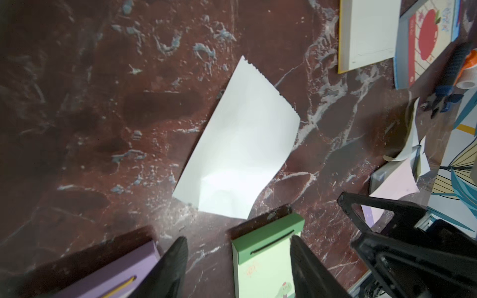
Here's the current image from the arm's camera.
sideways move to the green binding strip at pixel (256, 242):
0.02 metres to the right
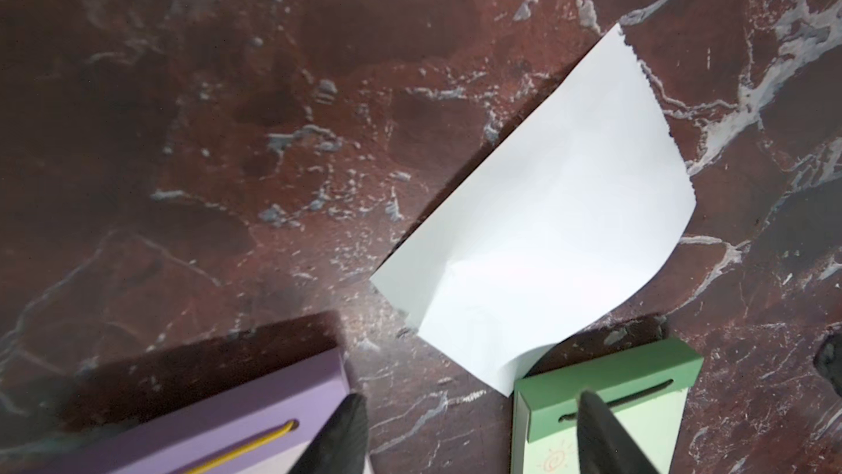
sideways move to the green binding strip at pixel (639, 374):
0.08 metres to the right
